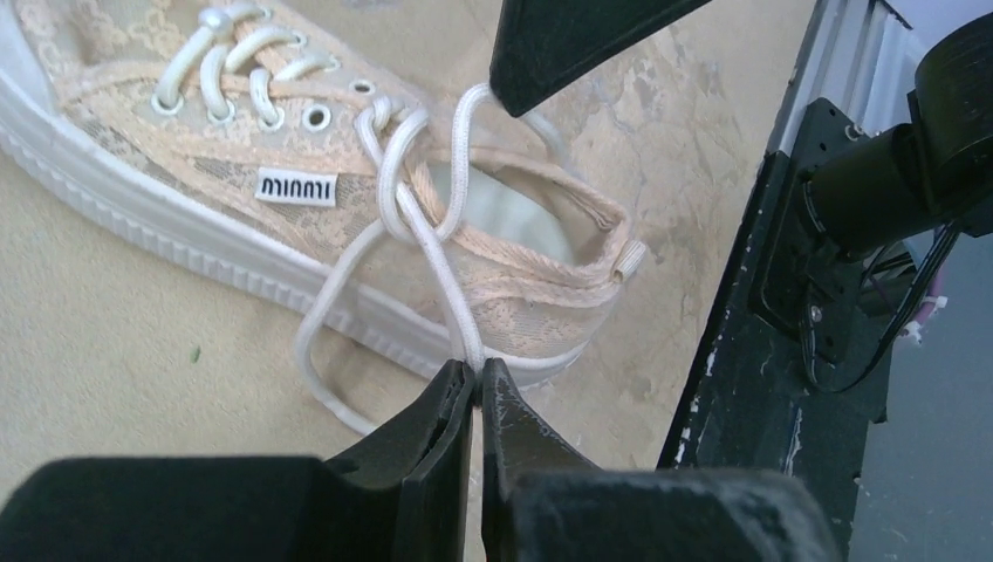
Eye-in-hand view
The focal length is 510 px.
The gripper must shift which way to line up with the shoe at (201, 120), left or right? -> Left, I think.
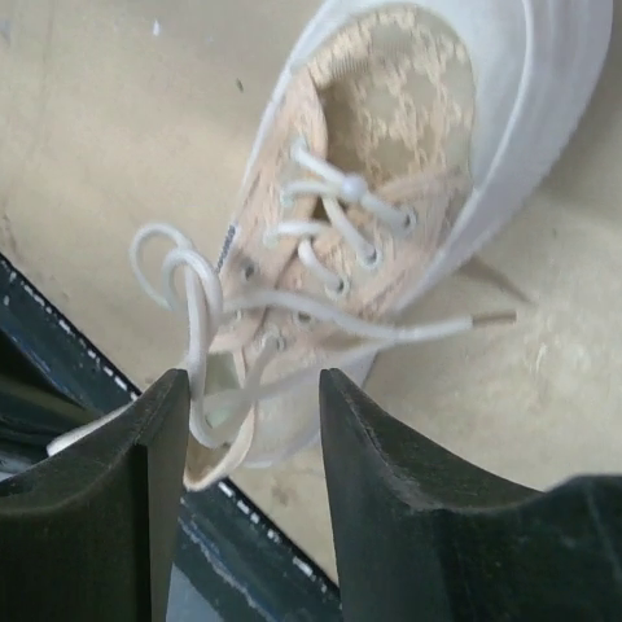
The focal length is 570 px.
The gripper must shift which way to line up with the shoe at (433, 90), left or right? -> Right, I think.
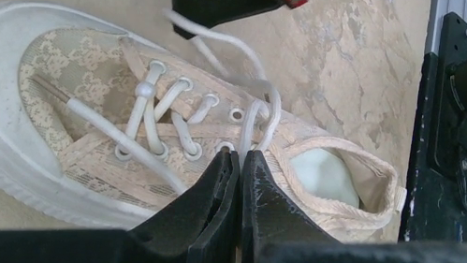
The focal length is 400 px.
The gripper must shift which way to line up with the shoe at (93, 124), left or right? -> Left, I think.
